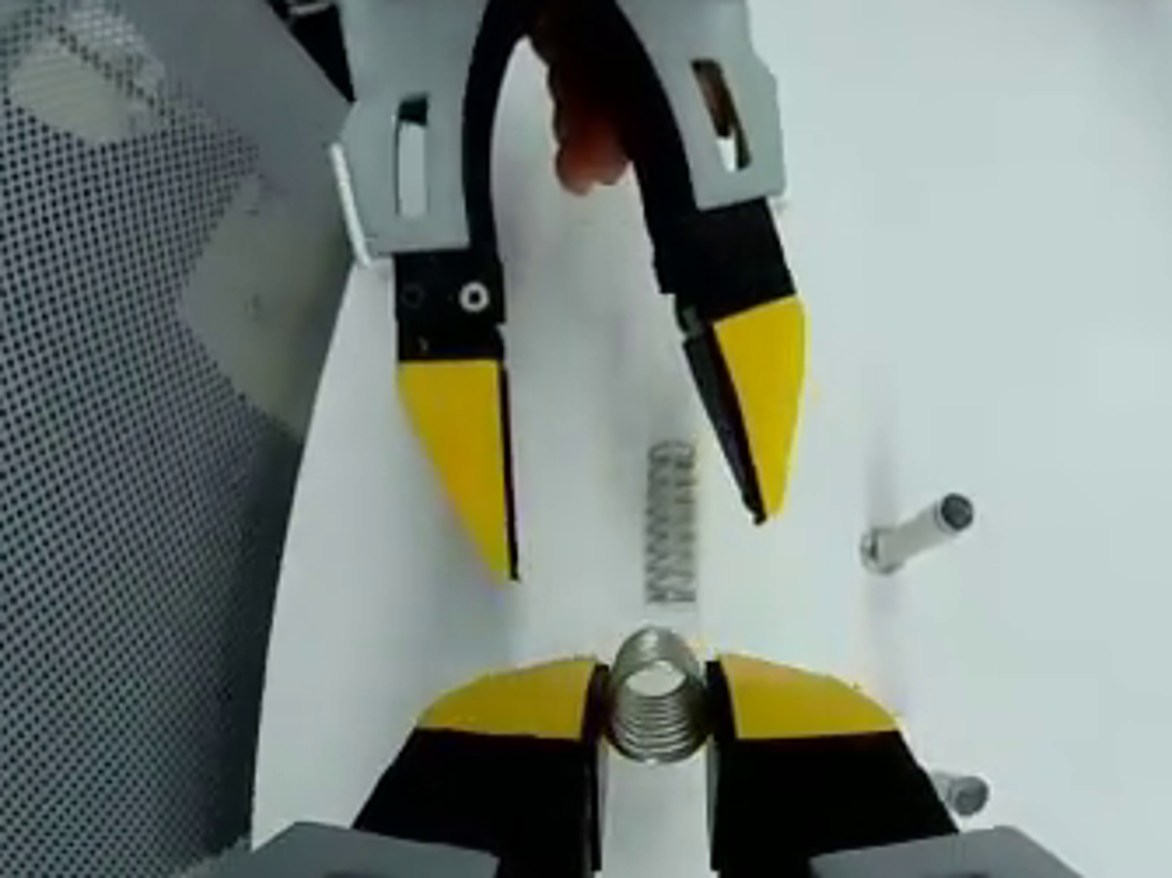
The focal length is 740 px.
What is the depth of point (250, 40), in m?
0.236
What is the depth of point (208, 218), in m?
0.234
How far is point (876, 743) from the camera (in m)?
0.076
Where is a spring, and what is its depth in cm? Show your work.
Position in the image: (666, 519)
Opposite edges: (671, 442), (671, 606)
Size in the image = 606 - 442 = 164 px
Actual size ≈ 5.6 cm
Depth = focal length * actual size / size in the image = 740 * 5.6 / 164 = 25.3 cm
